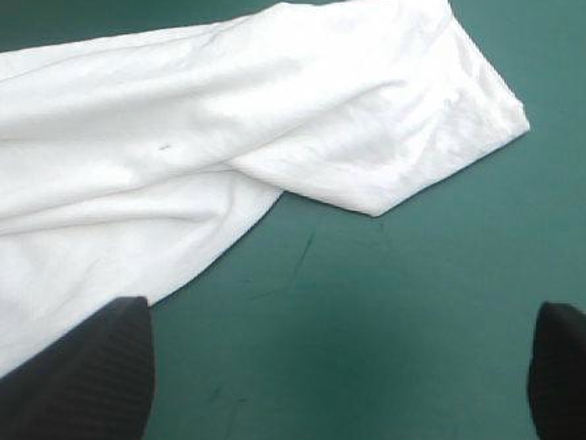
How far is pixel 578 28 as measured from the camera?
1.103ft

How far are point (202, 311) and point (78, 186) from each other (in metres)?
0.090

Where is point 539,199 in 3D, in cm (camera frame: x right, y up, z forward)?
(12.5, 1.0, 32.4)

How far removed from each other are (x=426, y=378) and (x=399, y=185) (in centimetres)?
9.5

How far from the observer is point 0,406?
0.281 feet

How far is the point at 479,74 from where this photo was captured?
1.087ft

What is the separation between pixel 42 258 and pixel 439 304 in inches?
7.78

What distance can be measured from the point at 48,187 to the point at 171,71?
0.281 ft

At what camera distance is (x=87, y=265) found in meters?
0.333

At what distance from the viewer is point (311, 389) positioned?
32.0 centimetres

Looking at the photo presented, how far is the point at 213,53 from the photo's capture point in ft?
1.111

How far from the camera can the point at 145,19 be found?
354mm

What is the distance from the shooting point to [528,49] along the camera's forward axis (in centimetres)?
33.6

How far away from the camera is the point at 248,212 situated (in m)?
0.330

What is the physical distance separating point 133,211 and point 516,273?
19.4 cm

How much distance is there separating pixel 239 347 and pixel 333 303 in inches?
1.99

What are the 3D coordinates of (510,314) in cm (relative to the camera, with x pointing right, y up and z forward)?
(10.7, -4.6, 31.8)

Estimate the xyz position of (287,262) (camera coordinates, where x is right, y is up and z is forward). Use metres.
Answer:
(-0.003, -0.021, 0.329)
